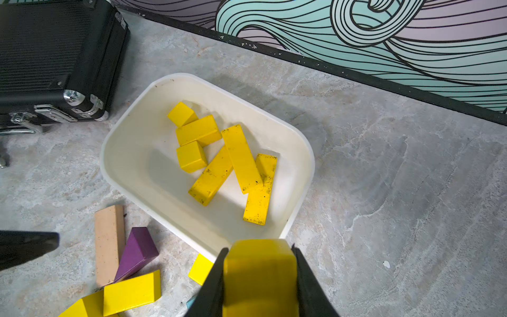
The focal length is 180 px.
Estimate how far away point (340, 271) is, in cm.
22.8
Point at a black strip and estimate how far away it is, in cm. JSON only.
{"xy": [442, 101], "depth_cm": 30.9}
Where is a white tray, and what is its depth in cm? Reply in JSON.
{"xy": [140, 166], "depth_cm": 26.4}
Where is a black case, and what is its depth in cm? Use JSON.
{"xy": [64, 38], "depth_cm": 28.5}
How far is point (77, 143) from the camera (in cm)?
29.5
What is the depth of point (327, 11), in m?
0.29
